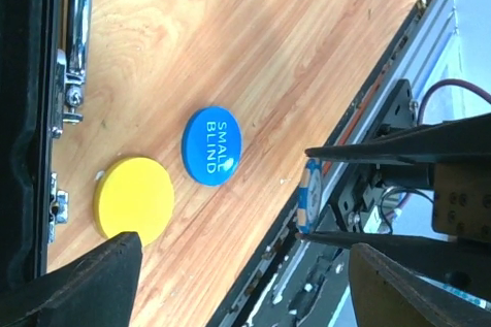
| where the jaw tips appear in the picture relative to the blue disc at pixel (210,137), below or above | Below |
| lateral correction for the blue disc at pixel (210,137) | Left |
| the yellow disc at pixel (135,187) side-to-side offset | Left 60 millimeters |
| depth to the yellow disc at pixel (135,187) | 240 millimeters |
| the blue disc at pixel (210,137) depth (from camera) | 279 millimeters |
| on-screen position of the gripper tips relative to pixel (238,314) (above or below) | Above |
